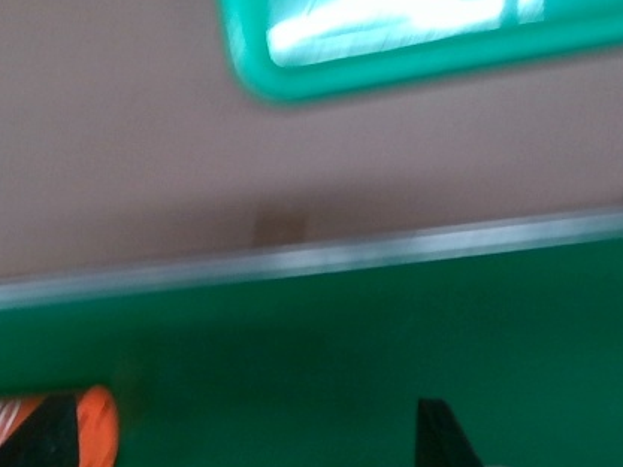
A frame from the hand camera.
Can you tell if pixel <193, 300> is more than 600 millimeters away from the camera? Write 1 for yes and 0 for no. 0
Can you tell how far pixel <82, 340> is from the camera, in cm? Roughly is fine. Roughly 27 centimeters
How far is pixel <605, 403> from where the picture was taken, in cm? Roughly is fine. Roughly 26 centimeters
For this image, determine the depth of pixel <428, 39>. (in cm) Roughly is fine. Roughly 30 centimeters
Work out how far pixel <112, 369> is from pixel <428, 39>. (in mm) Roughly 227 millimeters
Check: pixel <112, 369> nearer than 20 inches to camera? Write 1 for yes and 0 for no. 1
